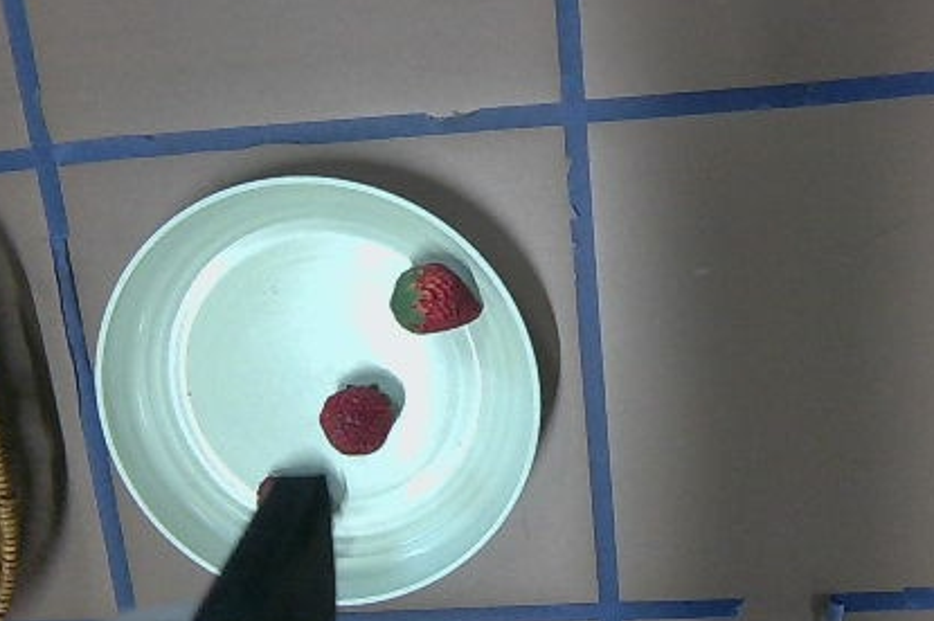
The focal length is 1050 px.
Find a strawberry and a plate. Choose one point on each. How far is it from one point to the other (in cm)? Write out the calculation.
Strawberry: at (433, 302), depth: about 44.0 cm
Plate: at (248, 309), depth: about 47.2 cm
Gap in the image plane: about 8.7 cm
Depth gap = 47.2 - 44.0 = 3.2 cm
Distance = sqrt(gap in the image plane^2 + depth gap^2) = sqrt(8.7^2 + 3.2^2) = 9.3 cm
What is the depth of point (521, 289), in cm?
46.6
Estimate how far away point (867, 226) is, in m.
0.448
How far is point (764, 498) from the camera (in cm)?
48.0
